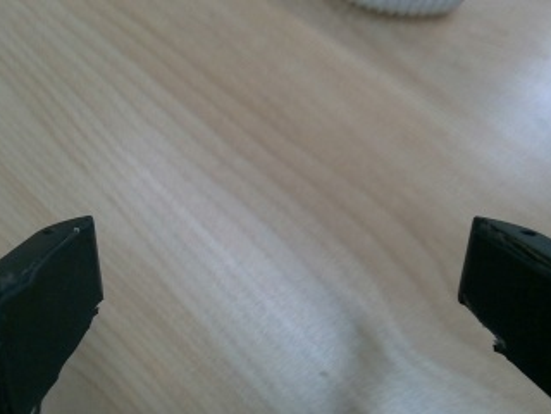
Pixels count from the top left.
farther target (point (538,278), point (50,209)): point (50,209)
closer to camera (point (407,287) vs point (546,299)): point (546,299)
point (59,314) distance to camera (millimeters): 69
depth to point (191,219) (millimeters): 145
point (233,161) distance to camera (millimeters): 161
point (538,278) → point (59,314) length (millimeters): 91
